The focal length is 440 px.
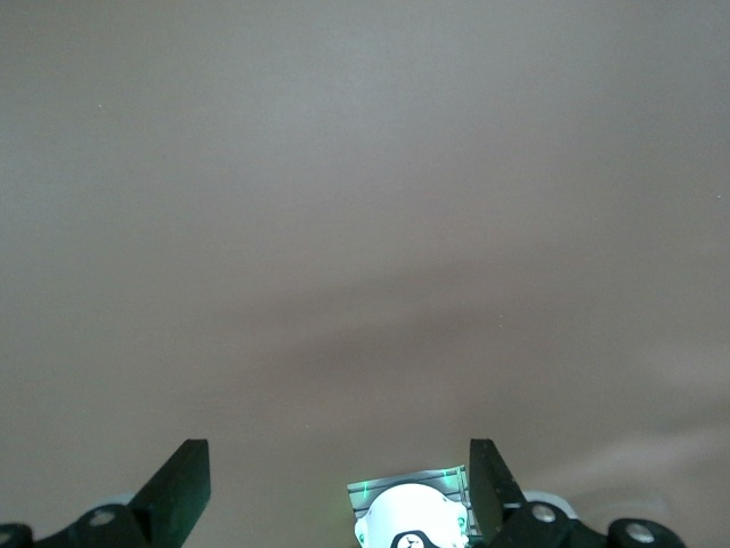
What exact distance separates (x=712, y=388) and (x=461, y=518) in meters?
0.443

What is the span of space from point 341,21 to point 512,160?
0.284 m

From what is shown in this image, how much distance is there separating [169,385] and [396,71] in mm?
560

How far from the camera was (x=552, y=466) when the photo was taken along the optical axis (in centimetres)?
71.9

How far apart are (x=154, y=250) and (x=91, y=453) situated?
36.2 cm

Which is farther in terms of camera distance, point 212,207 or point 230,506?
point 230,506

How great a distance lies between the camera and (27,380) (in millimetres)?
671

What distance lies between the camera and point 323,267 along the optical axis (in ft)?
2.069

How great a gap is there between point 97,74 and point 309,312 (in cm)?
41.6

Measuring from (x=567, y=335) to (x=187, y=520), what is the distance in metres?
0.634

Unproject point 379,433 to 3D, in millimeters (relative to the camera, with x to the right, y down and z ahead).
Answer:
(17, 245, 700)

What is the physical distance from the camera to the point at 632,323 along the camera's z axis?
2.152ft

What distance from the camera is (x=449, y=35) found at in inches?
21.86

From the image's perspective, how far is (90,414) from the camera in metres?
0.688

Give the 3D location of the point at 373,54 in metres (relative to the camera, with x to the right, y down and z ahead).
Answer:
(0.006, -0.286, 0.560)

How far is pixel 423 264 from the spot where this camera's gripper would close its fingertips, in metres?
0.482

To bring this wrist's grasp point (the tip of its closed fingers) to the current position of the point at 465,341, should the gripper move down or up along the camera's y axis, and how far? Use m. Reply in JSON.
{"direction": "down", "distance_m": 0.032}

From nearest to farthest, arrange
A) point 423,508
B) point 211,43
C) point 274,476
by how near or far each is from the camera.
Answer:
point 211,43
point 423,508
point 274,476

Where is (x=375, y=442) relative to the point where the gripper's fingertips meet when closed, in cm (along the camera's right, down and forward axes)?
(2.2, 19.8, 54.0)

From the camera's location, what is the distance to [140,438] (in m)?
0.699

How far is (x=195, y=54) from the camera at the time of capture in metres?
0.558

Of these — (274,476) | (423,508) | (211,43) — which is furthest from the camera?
(274,476)

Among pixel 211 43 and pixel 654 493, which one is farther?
pixel 654 493

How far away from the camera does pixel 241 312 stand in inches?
25.48

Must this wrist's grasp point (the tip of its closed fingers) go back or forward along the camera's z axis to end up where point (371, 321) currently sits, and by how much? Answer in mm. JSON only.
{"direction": "forward", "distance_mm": 488}

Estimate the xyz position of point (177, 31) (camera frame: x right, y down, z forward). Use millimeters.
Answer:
(-241, -311, 551)

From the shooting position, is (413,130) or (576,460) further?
(576,460)
